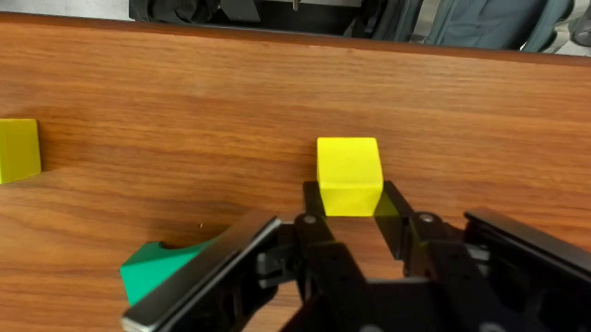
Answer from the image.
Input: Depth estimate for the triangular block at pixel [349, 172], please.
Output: 160 millimetres
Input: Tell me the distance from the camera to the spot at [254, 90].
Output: 176 millimetres
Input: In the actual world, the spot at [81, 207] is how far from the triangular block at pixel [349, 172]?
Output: 149 millimetres
